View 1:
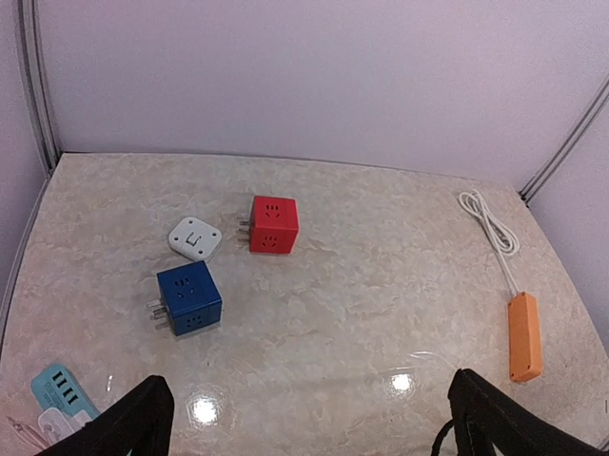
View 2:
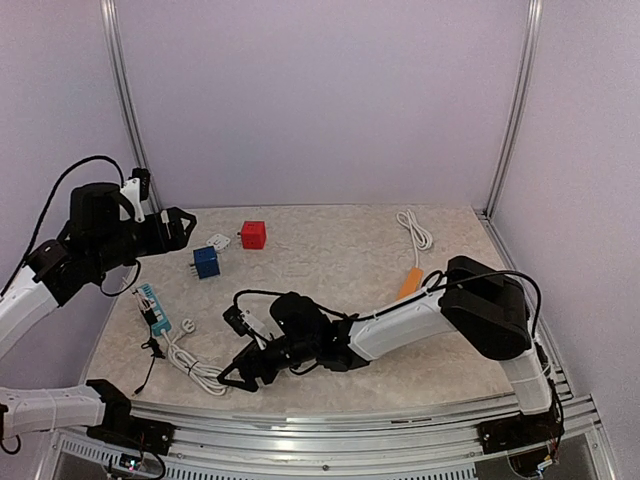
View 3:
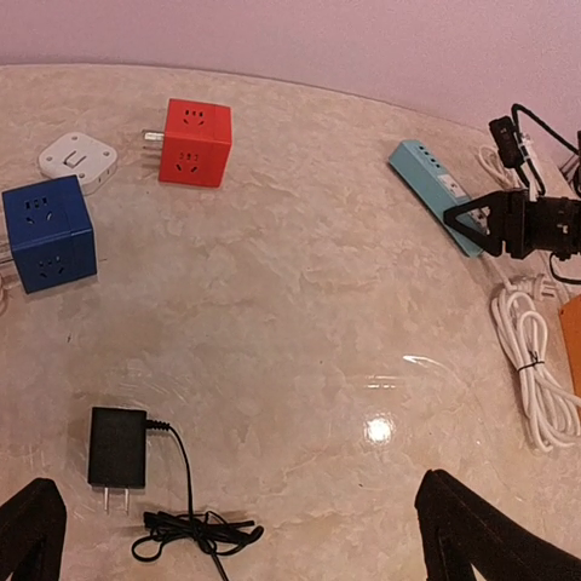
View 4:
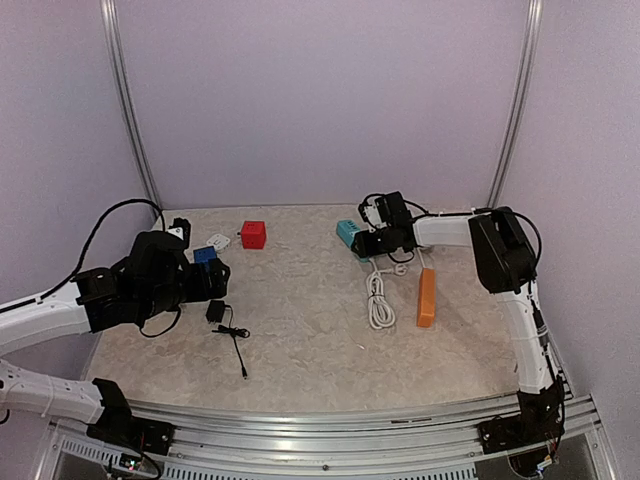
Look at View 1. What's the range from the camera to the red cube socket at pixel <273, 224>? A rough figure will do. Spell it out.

Forty-four centimetres

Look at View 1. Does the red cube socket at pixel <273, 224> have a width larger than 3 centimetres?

Yes

